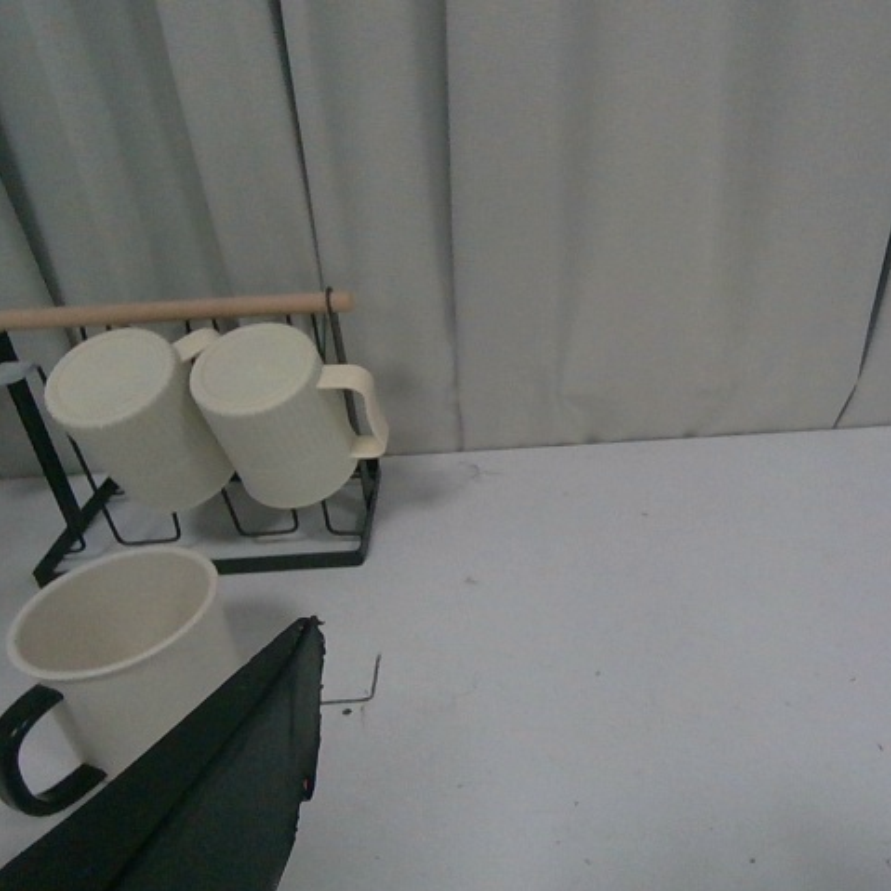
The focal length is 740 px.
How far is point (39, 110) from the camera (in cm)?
47.2
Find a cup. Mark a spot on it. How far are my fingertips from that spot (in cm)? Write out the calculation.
Where the fingertips would meet: pixel (592, 621), depth ≈ 10.0 cm
Cup: pixel (266, 395), depth ≈ 42.5 cm
Forward = object depth - fingertip depth = 42.5 - 10.0 = 32.5 cm
Right of the fingertips ≈ -16.2 cm
Down from the fingertips ≈ -5.7 cm
Total distance = sqrt(forward^2 + right^2 + down^2) = sqrt(32.5^2 + (-16.2)^2 + (-5.7)^2) = 36.8 cm
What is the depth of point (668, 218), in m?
0.540
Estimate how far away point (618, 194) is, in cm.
52.7
